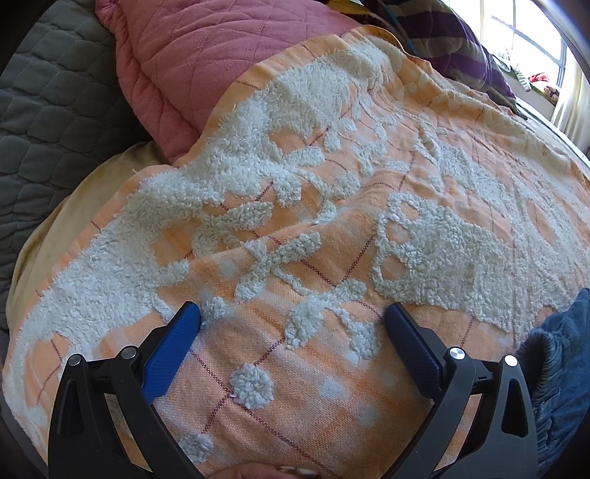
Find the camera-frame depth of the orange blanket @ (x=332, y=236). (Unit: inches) 4.7
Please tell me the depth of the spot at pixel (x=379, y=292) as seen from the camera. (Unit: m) 0.102
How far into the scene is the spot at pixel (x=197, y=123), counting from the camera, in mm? 141
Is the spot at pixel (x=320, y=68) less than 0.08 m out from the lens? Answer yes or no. no
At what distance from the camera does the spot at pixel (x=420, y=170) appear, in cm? 15.2
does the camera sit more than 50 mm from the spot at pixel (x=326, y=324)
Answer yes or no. yes
